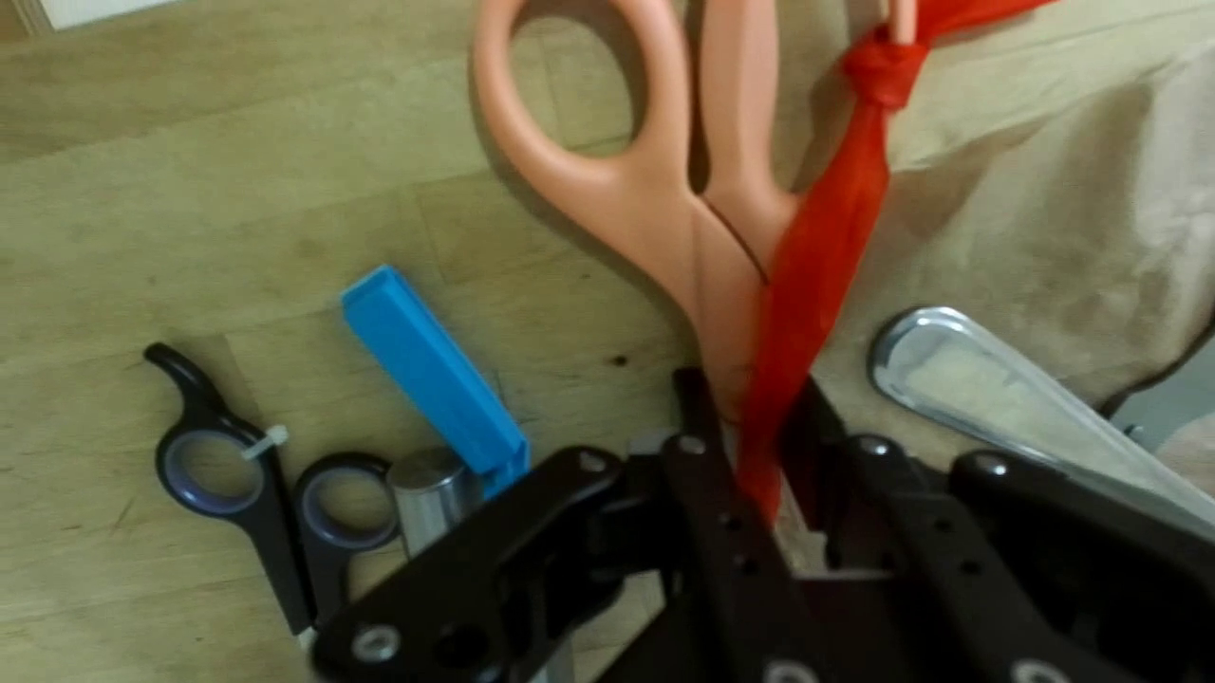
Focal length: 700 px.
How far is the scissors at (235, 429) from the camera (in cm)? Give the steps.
Actual size ≈ 7.1 cm
Edge pixels: (160, 343), (350, 559)
Size in pixels = sqrt((350 - 160)^2 + (559 - 343)^2) = 288 px
Distance from the camera = focal length * actual size / size in pixels = 700 * 7.1 / 288 = 17.3 cm
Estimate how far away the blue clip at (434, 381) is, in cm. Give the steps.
Actual size ≈ 1.6 cm
Edge pixels: (411, 400), (466, 357)
Size in pixels = sqrt((466 - 411)^2 + (400 - 357)^2) = 70 px
Distance from the camera = focal length * actual size / size in pixels = 700 * 1.6 / 70 = 16.0 cm
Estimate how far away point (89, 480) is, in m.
0.182
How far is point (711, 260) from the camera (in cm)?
15.1
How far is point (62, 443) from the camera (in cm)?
17.8
